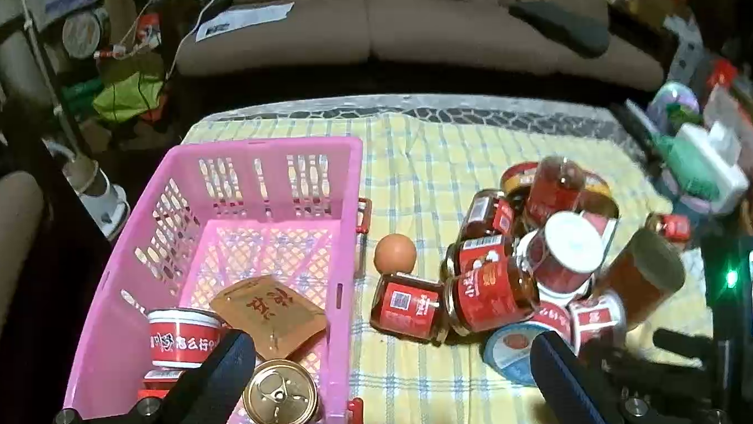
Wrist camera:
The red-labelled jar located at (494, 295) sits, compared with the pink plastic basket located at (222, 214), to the right in the photo.
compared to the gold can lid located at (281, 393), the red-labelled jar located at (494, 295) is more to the right in this shot.
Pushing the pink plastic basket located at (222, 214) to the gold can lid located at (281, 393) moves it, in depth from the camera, closer
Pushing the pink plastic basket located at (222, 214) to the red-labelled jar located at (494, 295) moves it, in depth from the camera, closer
